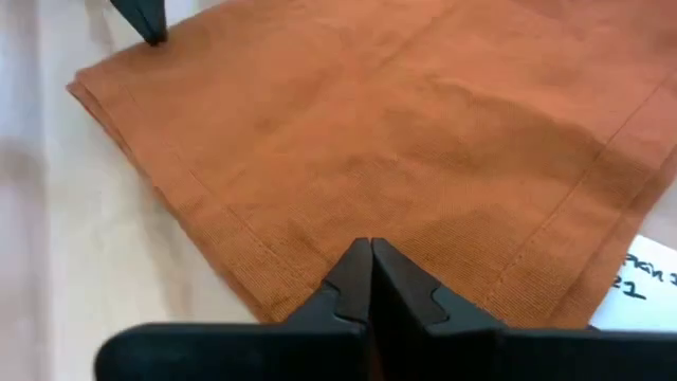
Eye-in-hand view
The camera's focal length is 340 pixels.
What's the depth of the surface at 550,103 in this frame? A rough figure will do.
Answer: 134 millimetres
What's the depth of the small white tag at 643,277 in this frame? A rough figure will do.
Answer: 95 millimetres
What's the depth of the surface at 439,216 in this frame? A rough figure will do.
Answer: 116 millimetres
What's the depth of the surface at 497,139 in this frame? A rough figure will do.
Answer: 129 millimetres
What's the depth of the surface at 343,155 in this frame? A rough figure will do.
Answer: 137 millimetres
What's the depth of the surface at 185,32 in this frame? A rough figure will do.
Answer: 193 millimetres
